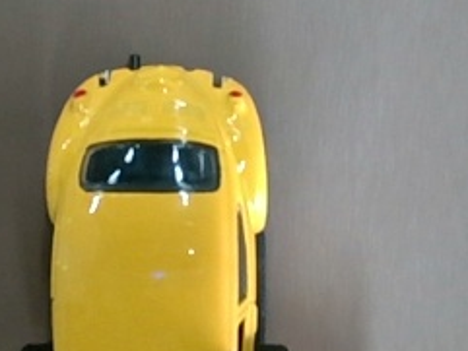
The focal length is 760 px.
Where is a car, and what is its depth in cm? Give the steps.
Location: (158, 161)
Opposite edges: (50, 308), (256, 309)
Span in the image = √((256 - 50)² + (309 - 308)²) = 206 px
Physical span ≈ 3.9 cm
Depth = focal length · physical span / span in the image = 760 · 3.9 / 206 = 14.4 cm
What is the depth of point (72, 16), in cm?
16.8
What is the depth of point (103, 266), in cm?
13.9
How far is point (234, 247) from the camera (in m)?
0.140
